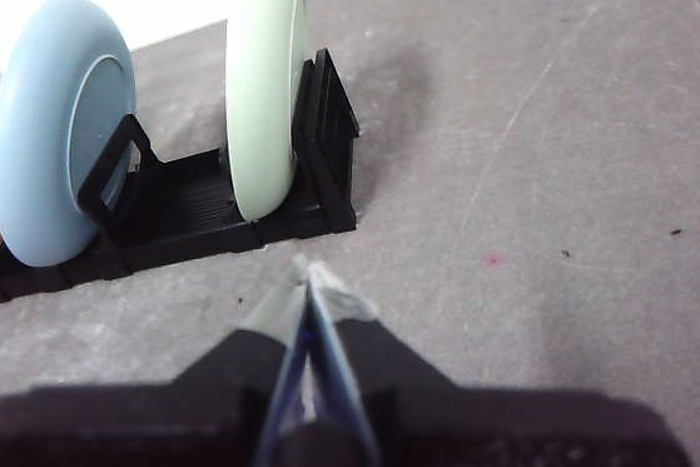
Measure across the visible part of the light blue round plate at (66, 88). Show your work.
Physical size: about 18.1 cm
Edges: (16, 257), (96, 5)
Size in pixels = sqrt((96 - 16)^2 + (257 - 5)^2) = 264 px
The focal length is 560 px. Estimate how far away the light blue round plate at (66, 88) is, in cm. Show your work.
Distance from the camera = focal length * physical size / size in pixels = 560 * 18.1 / 264 = 38.4 cm
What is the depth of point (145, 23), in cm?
83.8
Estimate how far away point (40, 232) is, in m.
0.36
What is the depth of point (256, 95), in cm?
29.2
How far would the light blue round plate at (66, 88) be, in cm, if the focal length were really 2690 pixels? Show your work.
Distance from the camera = focal length * physical size / size in pixels = 2690 * 18.1 / 264 = 184.4 cm
